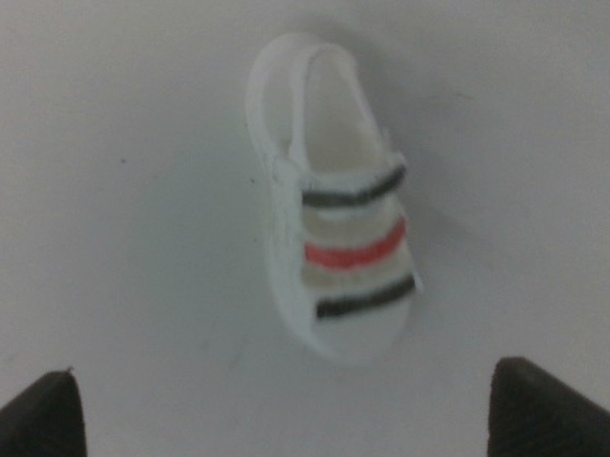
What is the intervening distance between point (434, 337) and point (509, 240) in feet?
0.18

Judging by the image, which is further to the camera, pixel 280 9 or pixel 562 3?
pixel 562 3

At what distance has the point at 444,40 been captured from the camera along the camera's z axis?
29.3cm

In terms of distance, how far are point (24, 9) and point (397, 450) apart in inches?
9.26

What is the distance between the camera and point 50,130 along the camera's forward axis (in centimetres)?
25.4

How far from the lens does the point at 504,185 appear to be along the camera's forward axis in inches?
11.82

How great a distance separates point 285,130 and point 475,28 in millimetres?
99

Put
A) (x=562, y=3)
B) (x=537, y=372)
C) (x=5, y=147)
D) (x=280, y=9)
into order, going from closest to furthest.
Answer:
(x=537, y=372) → (x=5, y=147) → (x=280, y=9) → (x=562, y=3)

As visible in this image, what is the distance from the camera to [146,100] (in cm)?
26.2

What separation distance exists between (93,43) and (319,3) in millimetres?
93

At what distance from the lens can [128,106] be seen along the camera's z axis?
10.27 inches

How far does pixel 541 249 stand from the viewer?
305 mm

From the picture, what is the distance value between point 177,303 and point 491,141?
0.15 meters

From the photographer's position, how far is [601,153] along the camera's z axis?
0.31 metres

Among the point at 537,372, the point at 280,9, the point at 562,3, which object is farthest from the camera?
the point at 562,3

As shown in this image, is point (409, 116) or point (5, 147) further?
point (409, 116)

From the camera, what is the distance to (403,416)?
290 millimetres

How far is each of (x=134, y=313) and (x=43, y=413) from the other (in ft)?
0.56

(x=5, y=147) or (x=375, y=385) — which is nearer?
(x=5, y=147)

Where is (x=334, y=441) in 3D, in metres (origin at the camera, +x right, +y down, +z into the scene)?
(0.013, 0.091, 0.283)

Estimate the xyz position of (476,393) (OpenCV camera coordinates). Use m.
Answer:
(0.076, 0.073, 0.298)

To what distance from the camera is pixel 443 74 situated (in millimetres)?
293

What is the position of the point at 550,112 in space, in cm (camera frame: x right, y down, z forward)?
(10.9, -5.2, 30.5)
